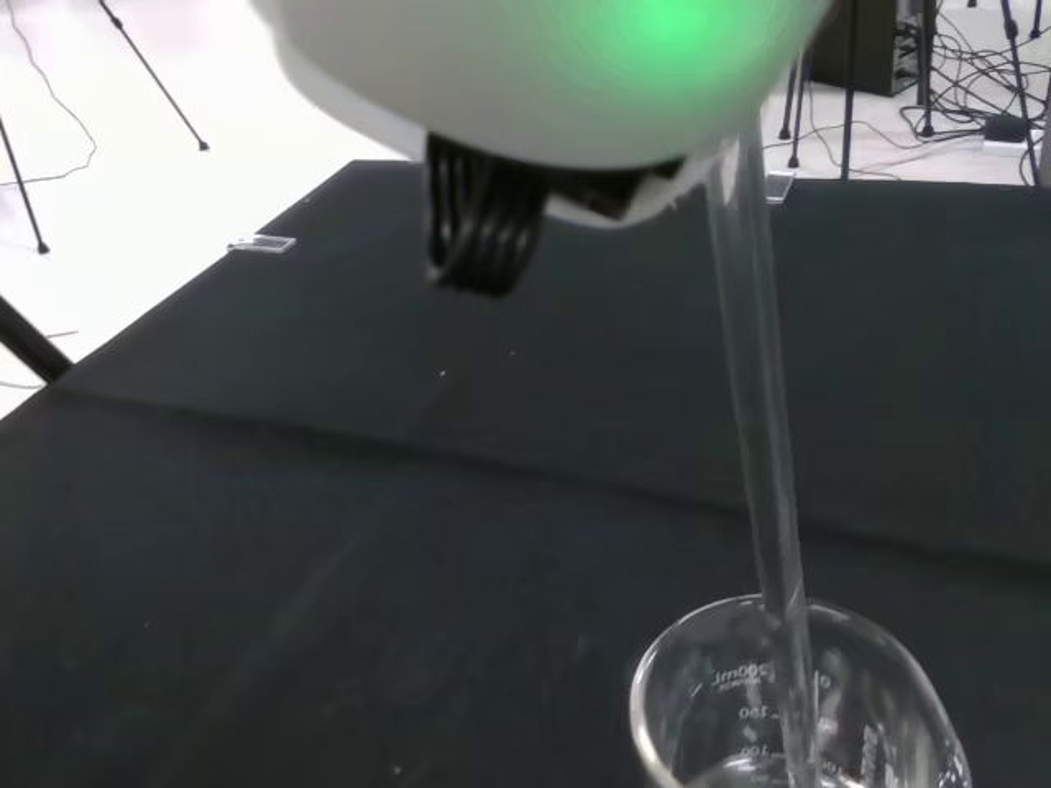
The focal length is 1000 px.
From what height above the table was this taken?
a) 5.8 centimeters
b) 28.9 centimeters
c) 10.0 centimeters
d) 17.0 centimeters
b) 28.9 centimeters
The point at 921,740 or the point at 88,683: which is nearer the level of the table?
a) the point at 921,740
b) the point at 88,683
b) the point at 88,683
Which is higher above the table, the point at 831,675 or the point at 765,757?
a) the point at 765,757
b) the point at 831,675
b) the point at 831,675
